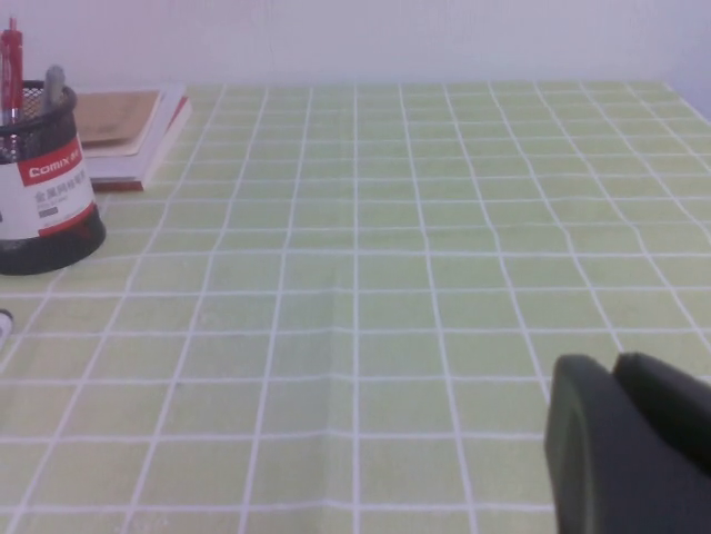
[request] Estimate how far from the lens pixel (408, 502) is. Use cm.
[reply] around 28.0 centimeters
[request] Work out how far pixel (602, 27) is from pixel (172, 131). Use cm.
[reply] around 43.8 centimeters
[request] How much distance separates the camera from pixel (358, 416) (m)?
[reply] around 0.320 meters
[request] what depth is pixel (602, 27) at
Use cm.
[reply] around 68.3 centimeters
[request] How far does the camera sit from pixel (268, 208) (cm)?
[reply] around 49.4 centimeters
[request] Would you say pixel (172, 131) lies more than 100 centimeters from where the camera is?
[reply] no
